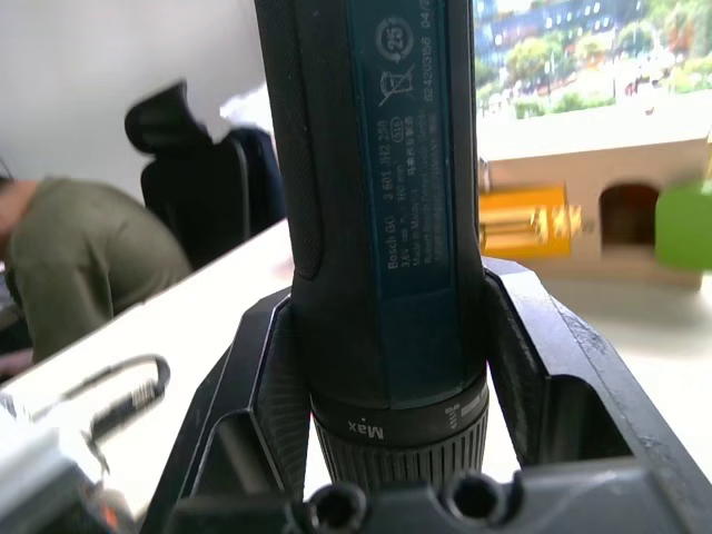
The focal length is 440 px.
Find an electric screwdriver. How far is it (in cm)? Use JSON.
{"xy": [369, 77], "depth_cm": 6.2}
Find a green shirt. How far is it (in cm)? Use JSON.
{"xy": [90, 255], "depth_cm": 80.4}
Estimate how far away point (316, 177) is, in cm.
6.7
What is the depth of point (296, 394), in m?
0.080
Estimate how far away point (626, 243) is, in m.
0.306
